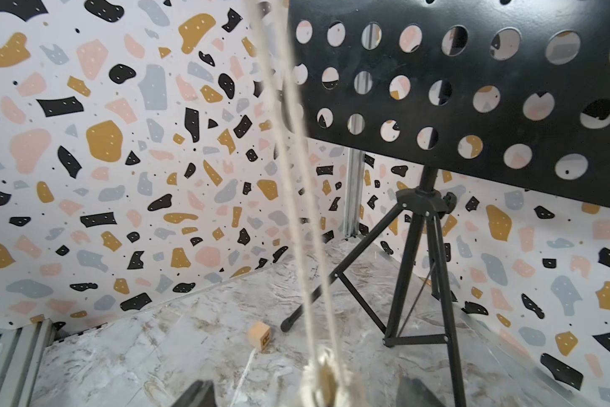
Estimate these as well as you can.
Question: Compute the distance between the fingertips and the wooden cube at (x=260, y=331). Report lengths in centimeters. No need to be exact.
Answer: 42 cm.

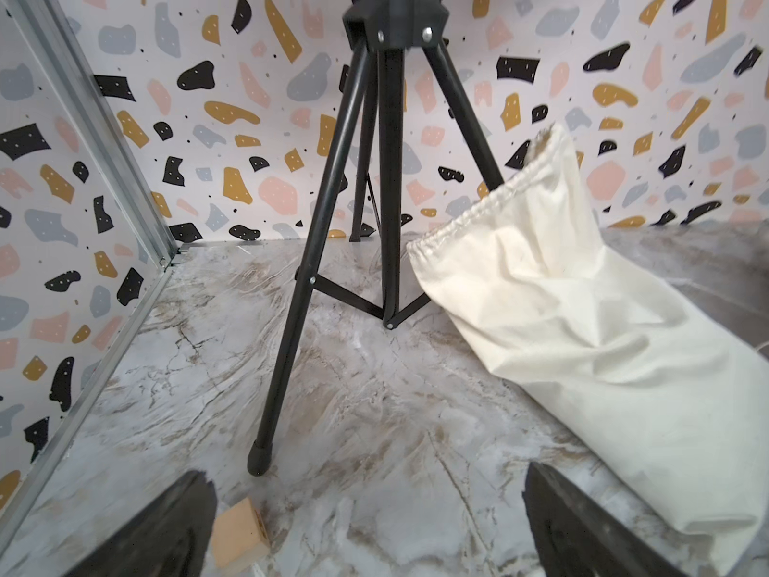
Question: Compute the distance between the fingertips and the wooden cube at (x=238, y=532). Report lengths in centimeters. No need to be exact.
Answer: 17 cm.

